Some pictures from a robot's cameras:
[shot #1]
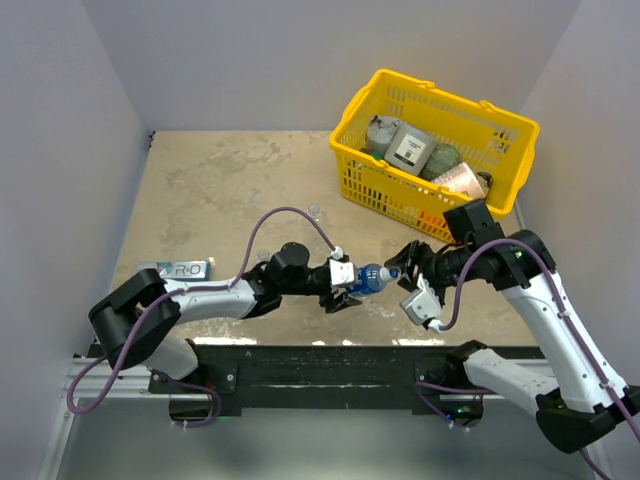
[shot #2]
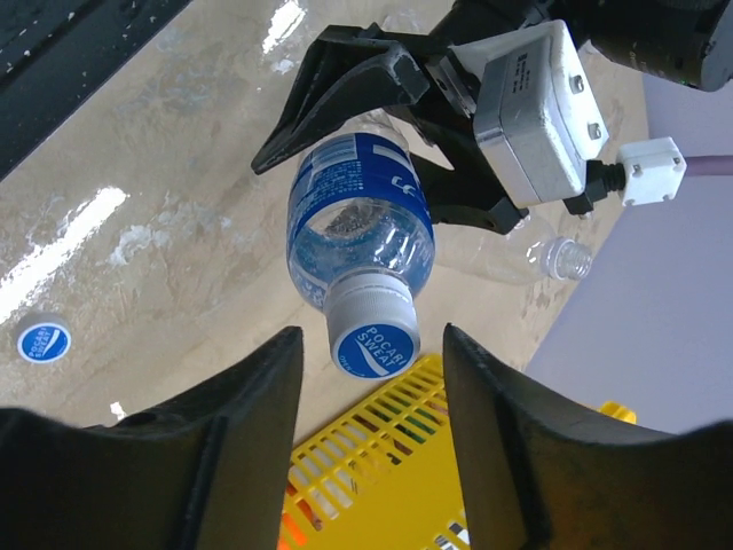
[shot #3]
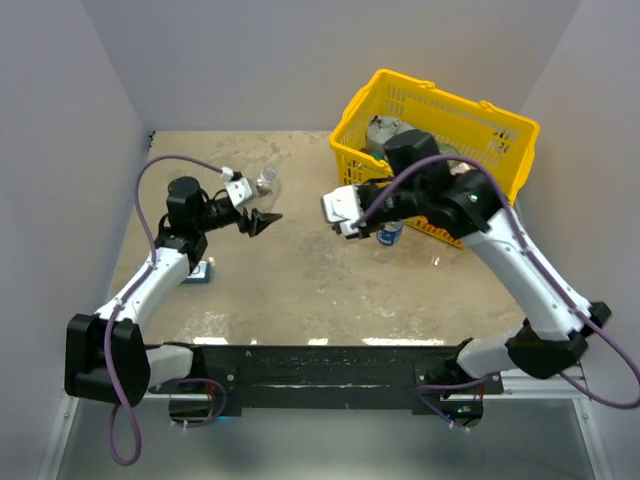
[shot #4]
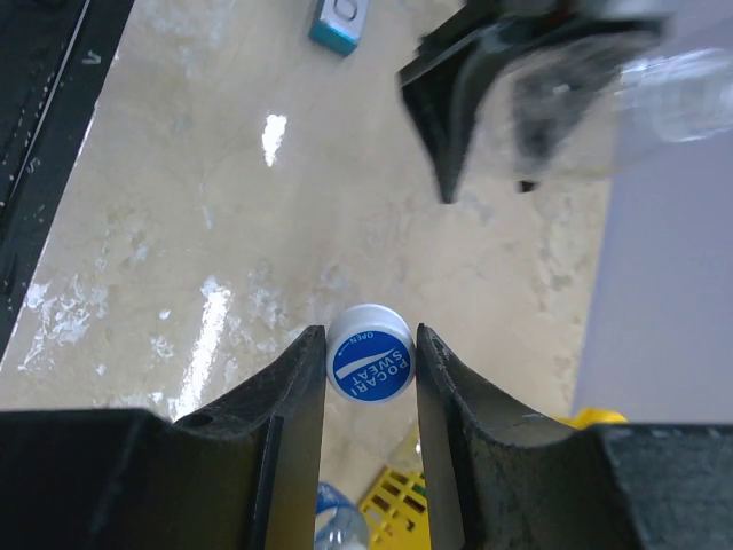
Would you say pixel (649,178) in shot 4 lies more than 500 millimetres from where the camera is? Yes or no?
Yes.
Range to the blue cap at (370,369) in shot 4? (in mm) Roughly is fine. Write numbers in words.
One hundred thirty-nine millimetres.
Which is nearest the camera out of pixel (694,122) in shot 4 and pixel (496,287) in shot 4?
Pixel (694,122) in shot 4.
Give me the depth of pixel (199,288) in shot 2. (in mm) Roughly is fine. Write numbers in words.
Three hundred sixty-seven millimetres.
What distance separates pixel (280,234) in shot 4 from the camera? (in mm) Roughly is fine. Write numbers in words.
Four hundred seventy-seven millimetres.
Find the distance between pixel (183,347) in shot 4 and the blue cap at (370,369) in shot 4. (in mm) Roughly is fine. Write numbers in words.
Three hundred forty-seven millimetres.
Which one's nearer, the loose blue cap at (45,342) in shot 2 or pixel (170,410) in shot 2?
Pixel (170,410) in shot 2.
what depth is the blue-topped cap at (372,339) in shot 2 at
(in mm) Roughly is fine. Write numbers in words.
One hundred forty-five millimetres.
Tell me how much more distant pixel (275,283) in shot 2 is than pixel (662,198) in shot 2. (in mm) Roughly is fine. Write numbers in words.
Two hundred forty-nine millimetres.
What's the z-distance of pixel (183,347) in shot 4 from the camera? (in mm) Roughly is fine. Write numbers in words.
Four hundred thirty-one millimetres.
